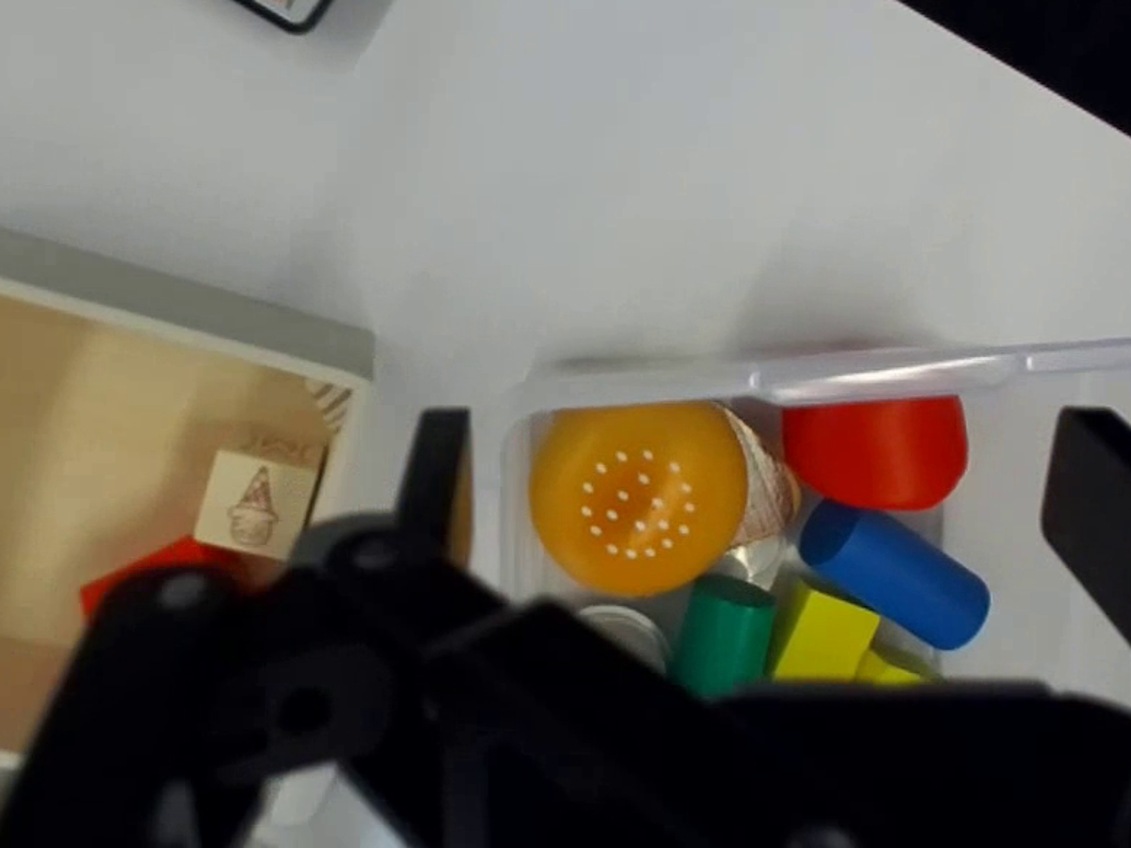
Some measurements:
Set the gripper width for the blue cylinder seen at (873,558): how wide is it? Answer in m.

Looks like 0.028 m.

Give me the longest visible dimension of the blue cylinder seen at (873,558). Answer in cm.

Estimated 6.7 cm.

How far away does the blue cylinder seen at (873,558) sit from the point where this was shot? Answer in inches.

Depth: 13.8 in.

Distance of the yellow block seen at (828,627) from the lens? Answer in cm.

Estimated at 36.4 cm.

